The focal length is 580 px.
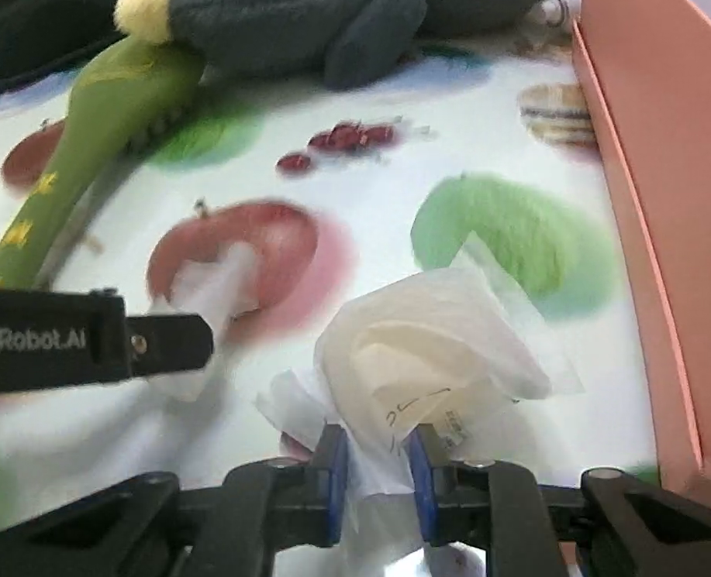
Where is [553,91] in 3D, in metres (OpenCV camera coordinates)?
(0.129, -0.130, 0.347)

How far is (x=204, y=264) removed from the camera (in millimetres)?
263

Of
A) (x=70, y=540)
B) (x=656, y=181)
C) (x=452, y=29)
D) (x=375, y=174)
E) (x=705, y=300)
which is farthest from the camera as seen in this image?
(x=452, y=29)

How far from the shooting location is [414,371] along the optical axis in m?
0.14

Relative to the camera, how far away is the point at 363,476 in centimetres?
13.4

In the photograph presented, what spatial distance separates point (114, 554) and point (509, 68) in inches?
15.20

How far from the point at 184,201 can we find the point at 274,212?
2.19 inches

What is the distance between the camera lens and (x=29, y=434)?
8.06 inches

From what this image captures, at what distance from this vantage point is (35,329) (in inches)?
3.51

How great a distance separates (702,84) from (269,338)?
0.18 metres

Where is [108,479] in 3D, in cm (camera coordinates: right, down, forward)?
(-9.0, 6.9, 18.8)

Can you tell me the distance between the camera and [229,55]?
0.34 meters

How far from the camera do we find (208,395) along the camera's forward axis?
21.1 cm

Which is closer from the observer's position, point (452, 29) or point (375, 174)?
point (375, 174)

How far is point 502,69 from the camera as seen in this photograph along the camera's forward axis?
37.2 centimetres

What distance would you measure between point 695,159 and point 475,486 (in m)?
0.12

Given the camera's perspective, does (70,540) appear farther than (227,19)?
No

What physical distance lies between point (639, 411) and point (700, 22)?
131 millimetres

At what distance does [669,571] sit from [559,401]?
0.14m

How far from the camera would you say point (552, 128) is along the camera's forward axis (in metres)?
0.31

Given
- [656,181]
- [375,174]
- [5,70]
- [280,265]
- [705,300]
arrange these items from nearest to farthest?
1. [705,300]
2. [656,181]
3. [280,265]
4. [375,174]
5. [5,70]

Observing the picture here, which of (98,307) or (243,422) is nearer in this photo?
(98,307)

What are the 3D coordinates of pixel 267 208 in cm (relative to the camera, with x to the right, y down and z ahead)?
(-4.5, -4.0, 28.7)
